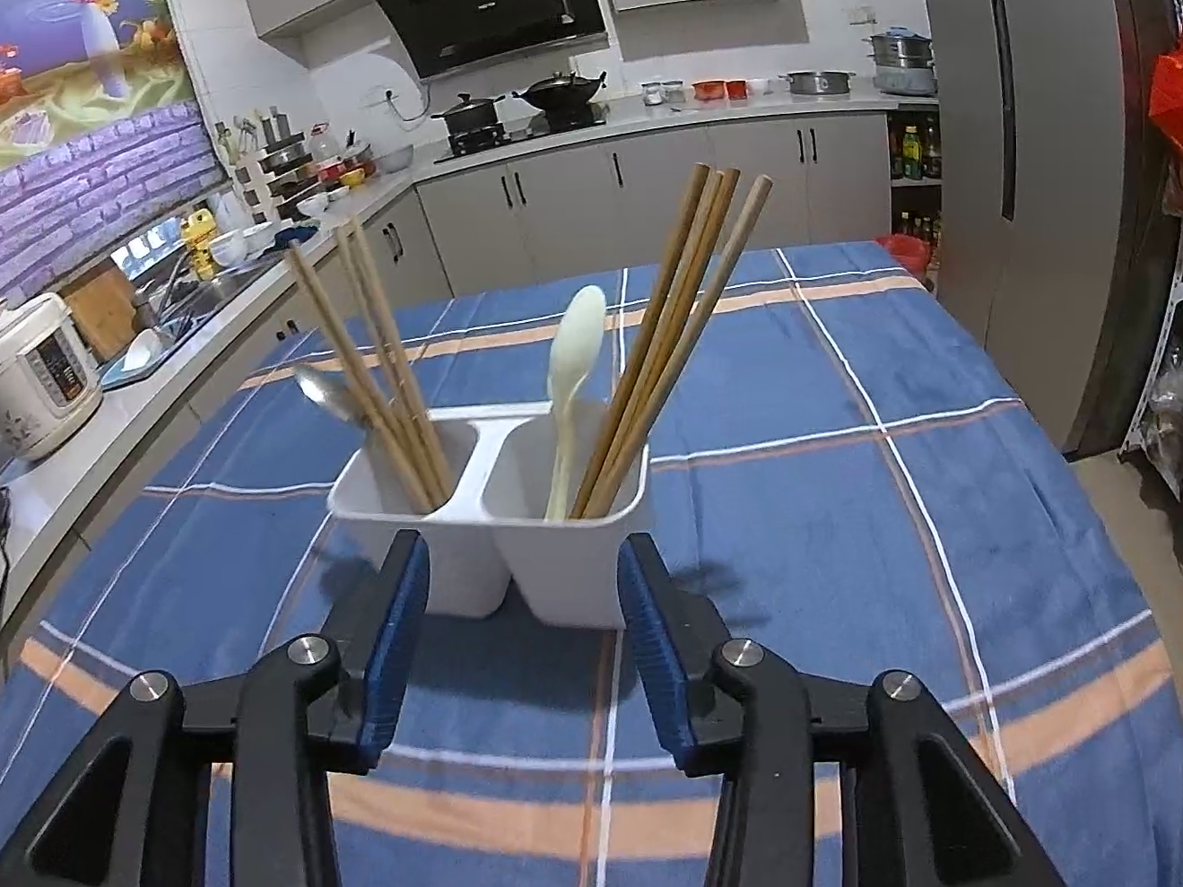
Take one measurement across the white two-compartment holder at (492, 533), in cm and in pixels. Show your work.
Actual size ≈ 11.7 cm
Edge pixels: (479, 617), (501, 404)
Apparent size = √((501 − 479)² + (617 − 404)²) = 214 px
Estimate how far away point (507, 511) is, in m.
0.26
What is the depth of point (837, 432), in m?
0.33
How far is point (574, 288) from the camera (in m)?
0.62
